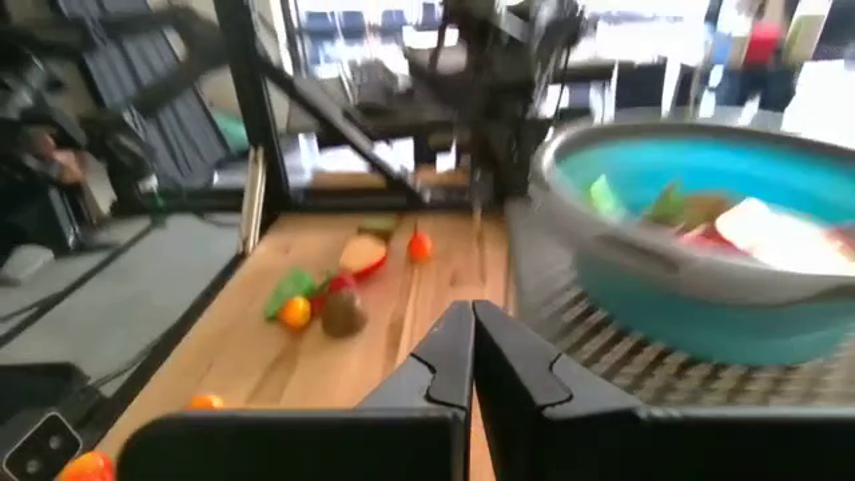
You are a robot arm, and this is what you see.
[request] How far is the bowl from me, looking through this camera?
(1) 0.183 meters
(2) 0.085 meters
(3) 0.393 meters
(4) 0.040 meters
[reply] 1
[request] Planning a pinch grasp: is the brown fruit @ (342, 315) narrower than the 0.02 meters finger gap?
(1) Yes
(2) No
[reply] 2
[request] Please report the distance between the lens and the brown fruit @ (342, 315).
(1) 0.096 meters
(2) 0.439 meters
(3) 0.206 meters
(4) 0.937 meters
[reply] 2
